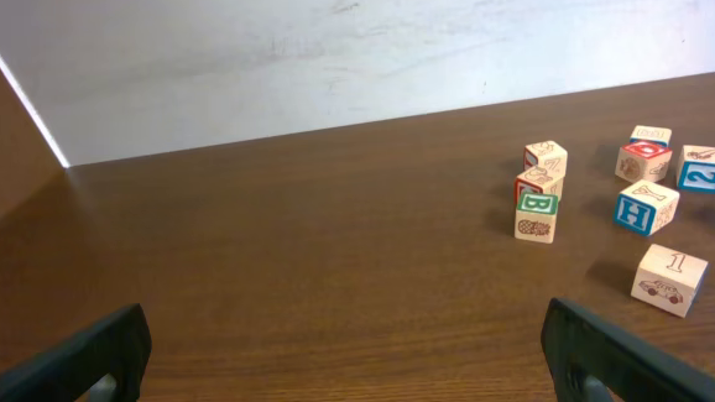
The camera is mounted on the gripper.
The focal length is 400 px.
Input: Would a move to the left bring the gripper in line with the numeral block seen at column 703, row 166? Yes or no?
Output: No.
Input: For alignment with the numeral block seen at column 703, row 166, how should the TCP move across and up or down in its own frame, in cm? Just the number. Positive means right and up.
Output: [31.2, -7.1]
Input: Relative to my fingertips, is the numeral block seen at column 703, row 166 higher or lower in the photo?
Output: Higher.
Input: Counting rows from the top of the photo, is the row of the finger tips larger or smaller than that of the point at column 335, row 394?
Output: Smaller.
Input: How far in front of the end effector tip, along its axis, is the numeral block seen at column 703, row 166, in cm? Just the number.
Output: 25.0
